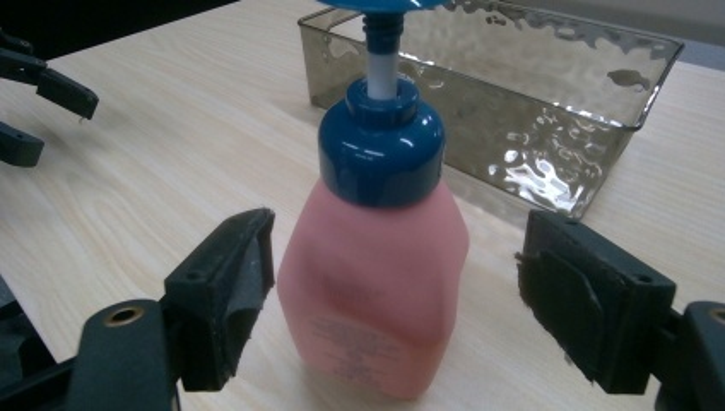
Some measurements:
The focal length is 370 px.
more remote of the bottle located at (375, 266) and pixel (218, 67)	pixel (218, 67)
camera-nearest of pixel (650, 283) and the bin located at (520, 101)	pixel (650, 283)
measured depth of pixel (688, 35)	51 inches
closer to viewer pixel (274, 45) vs pixel (38, 172)	pixel (38, 172)
